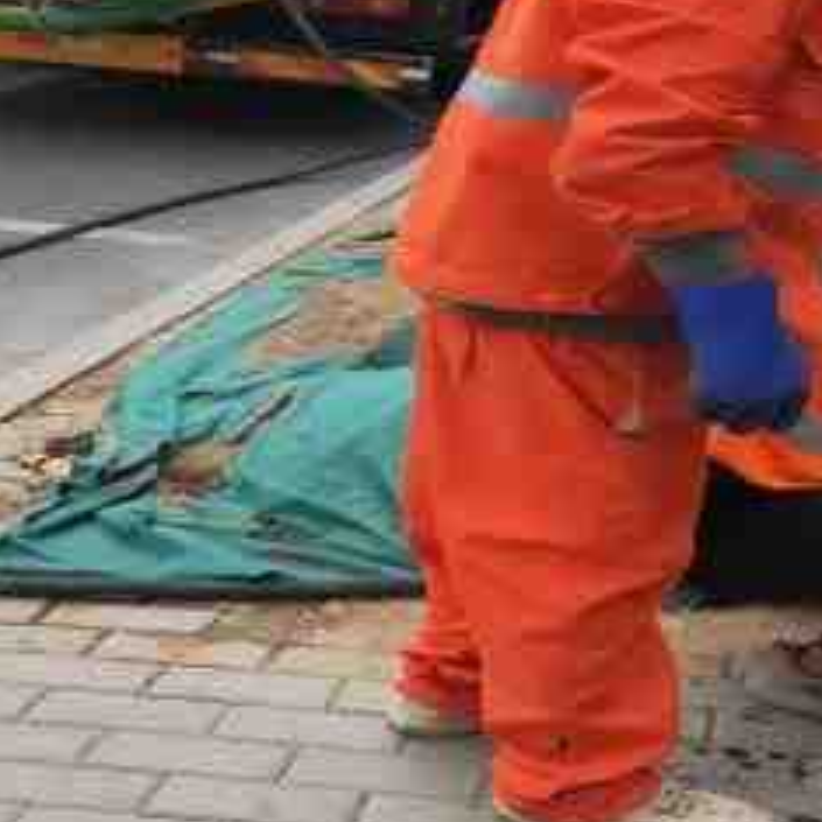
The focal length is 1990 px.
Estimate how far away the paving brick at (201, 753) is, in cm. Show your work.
Endpoints: (95, 748), (288, 764)
Physical size ≈ 29.4 cm
Size in the image = √((288 - 95)² + (764 - 748)²) = 194 px
Depth = focal length × physical size / size in the image = 1990 × 29.4 / 194 = 301.6 cm
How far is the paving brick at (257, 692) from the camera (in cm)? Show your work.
Endpoints: (150, 686), (340, 695)
Physical size ≈ 31.0 cm
Size in the image = √((340 - 150)² + (695 - 686)²) = 190 px
Depth = focal length × physical size / size in the image = 1990 × 31.0 / 190 = 324.7 cm
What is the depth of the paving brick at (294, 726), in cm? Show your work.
Endpoints: (211, 733), (397, 737)
Physical size ≈ 29.0 cm
Size in the image = √((397 - 211)² + (737 - 733)²) = 186 px
Depth = focal length × physical size / size in the image = 1990 × 29.0 / 186 = 310.3 cm
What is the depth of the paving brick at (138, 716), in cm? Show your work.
Endpoints: (34, 706), (223, 719)
Physical size ≈ 29.7 cm
Size in the image = √((223 - 34)² + (719 - 706)²) = 189 px
Depth = focal length × physical size / size in the image = 1990 × 29.7 / 189 = 312.7 cm
